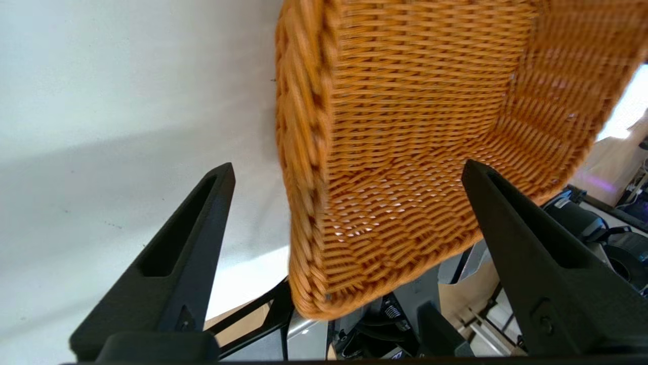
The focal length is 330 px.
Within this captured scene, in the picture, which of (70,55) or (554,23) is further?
(554,23)

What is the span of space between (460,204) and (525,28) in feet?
0.51

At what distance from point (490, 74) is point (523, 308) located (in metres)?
0.24

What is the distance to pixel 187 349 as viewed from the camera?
0.193 ft

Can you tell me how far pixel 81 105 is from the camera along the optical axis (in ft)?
0.48

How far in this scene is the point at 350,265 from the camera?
202mm

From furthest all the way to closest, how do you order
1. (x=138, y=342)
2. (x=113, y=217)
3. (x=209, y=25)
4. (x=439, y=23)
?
(x=439, y=23) > (x=113, y=217) > (x=209, y=25) > (x=138, y=342)

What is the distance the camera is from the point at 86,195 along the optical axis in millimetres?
167

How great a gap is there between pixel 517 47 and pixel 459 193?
0.440 ft

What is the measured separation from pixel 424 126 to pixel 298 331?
24.5 cm

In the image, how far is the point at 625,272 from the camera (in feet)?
1.63

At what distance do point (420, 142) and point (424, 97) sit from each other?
0.04 m

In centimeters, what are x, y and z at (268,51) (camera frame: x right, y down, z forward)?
(-3.4, -7.5, 18.1)

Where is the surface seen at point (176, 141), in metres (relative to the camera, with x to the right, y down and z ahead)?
(-0.084, -0.025, 0.179)

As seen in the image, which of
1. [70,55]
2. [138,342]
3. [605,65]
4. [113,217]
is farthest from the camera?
[605,65]

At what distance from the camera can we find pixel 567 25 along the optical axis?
24.9cm

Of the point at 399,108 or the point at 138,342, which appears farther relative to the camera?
the point at 399,108

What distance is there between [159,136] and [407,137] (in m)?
0.17

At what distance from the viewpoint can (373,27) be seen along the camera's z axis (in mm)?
194

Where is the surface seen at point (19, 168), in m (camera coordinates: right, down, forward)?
(-0.140, -0.009, 0.146)

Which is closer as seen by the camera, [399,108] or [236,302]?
[399,108]

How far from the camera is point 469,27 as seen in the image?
0.761ft

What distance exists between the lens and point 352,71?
0.664 ft
